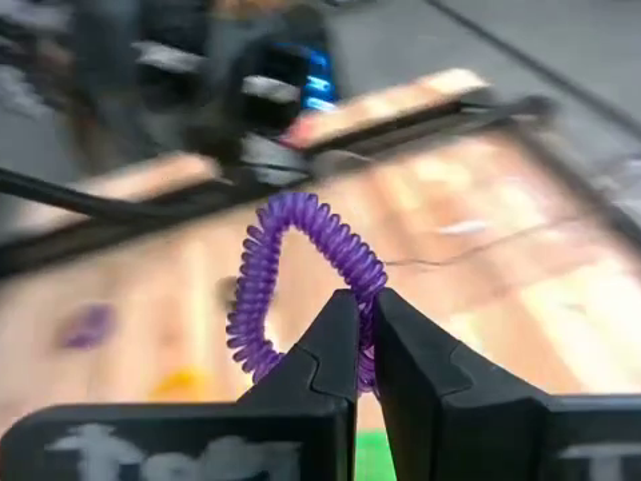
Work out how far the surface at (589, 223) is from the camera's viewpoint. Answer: About 0.443 metres.
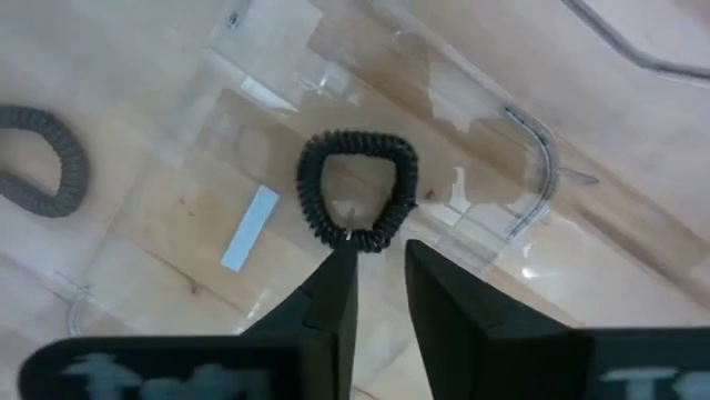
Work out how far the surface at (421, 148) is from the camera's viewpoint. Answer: About 0.144 metres.
